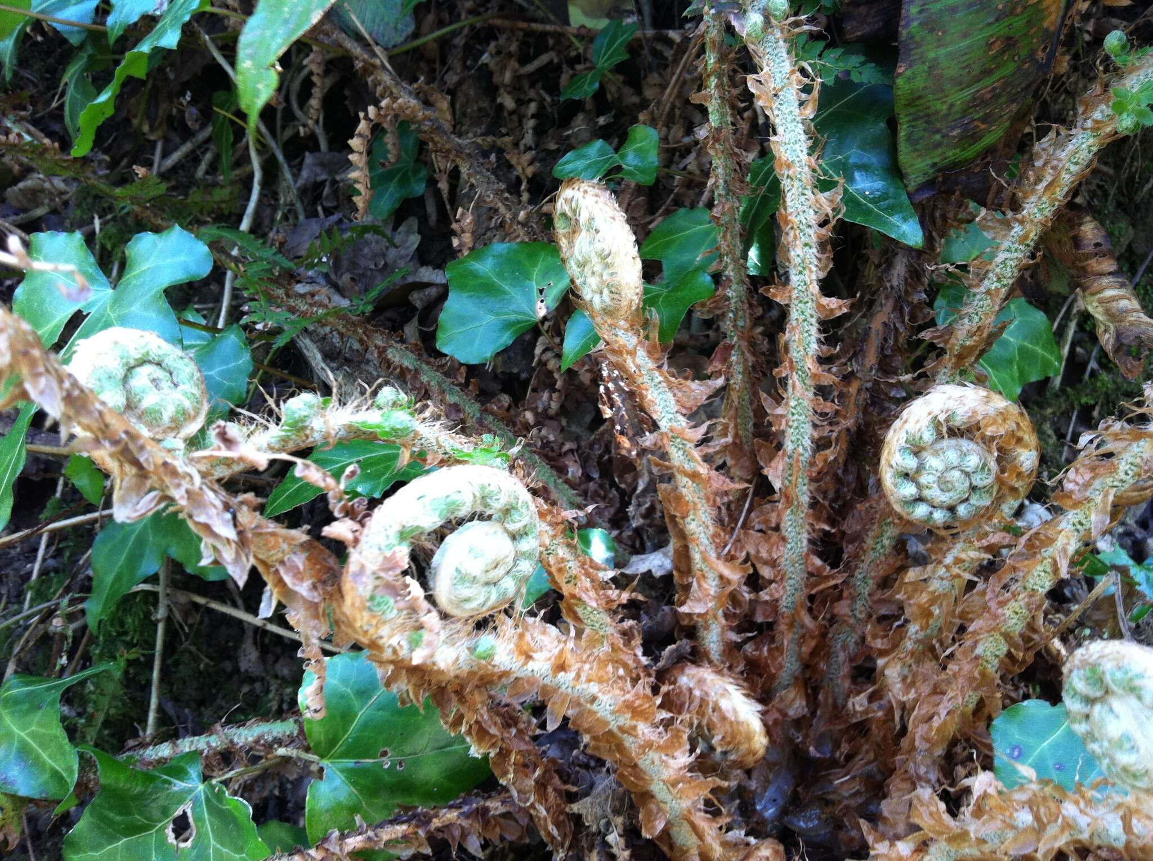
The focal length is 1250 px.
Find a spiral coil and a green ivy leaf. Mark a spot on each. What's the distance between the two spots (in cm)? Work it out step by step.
Spiral coil: at (470, 547), depth ≈ 24.4 cm
Green ivy leaf: at (378, 752), depth ≈ 35.3 cm
Offset across the image ≈ 7.6 cm
Depth offset = 35.3 - 24.4 = 10.9 cm
Total distance = sqrt(offset across the image^2 + depth offset^2) = sqrt(7.6^2 + 10.9^2) = 13.3 cm
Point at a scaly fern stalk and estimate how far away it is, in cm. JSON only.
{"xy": [667, 404], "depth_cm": 31.4}
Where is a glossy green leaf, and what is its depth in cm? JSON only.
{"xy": [103, 300], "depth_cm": 37.4}
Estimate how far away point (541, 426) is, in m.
0.436
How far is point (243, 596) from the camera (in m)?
0.460
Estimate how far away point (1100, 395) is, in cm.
43.2
